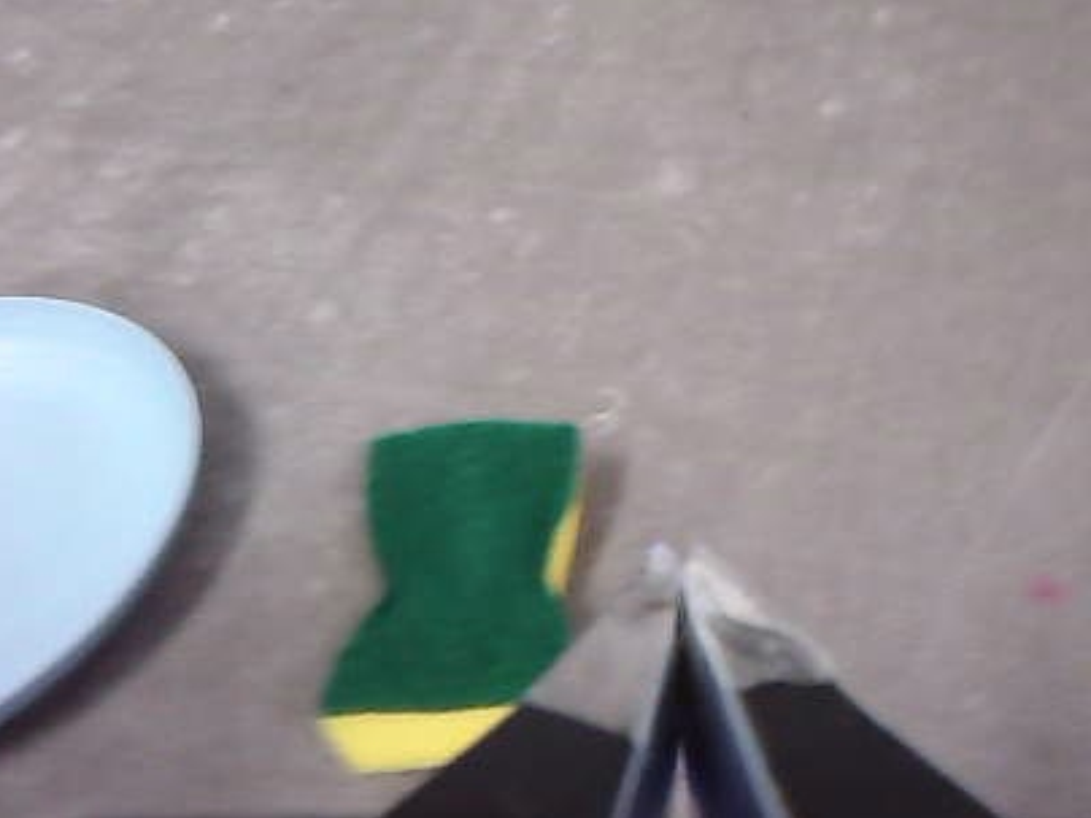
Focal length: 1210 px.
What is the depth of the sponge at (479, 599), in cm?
36.7
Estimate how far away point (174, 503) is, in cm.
39.4
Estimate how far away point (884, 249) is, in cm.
48.8
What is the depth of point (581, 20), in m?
0.631
